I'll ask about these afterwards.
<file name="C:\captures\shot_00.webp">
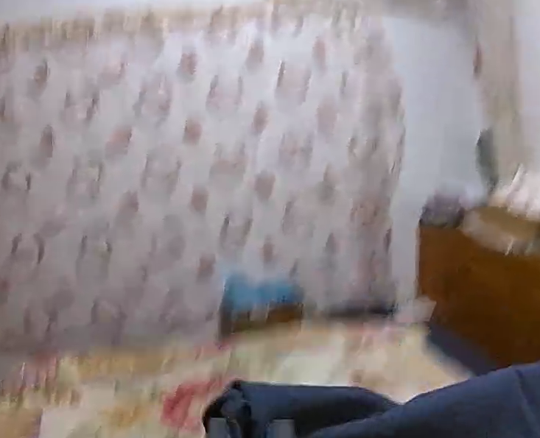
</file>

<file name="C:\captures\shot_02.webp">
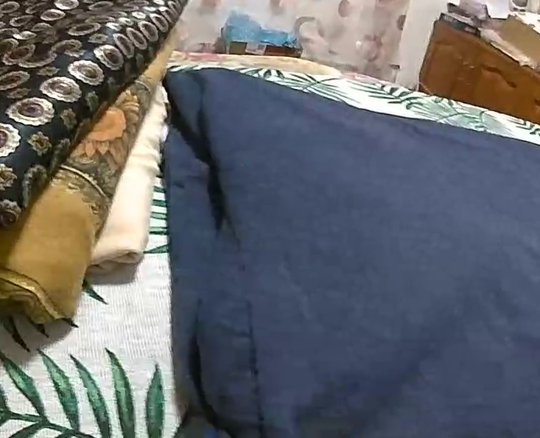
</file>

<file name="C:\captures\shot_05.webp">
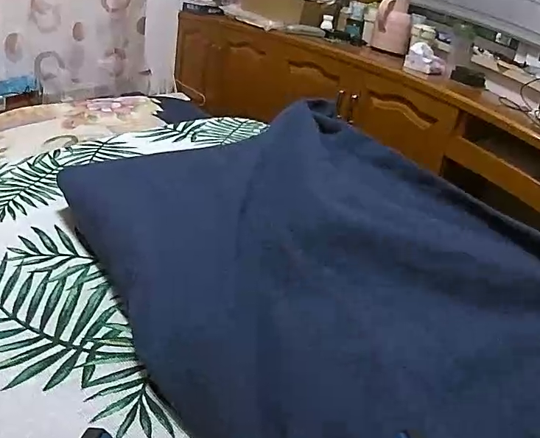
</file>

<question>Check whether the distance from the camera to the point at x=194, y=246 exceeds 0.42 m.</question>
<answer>no</answer>
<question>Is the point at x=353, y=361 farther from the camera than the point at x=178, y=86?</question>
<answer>no</answer>
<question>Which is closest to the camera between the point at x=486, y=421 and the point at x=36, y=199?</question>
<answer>point at x=486, y=421</answer>
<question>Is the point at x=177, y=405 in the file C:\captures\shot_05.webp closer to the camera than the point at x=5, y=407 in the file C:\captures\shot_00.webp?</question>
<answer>yes</answer>
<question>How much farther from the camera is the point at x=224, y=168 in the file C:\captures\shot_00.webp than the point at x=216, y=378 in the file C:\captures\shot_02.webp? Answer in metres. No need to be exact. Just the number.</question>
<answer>1.9</answer>
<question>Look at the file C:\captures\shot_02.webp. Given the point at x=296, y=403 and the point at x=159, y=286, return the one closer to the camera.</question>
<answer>point at x=296, y=403</answer>
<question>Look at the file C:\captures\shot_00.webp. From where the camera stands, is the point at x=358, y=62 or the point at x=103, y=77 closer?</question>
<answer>point at x=103, y=77</answer>
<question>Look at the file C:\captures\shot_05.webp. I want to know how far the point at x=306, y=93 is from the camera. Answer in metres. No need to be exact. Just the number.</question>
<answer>1.6</answer>
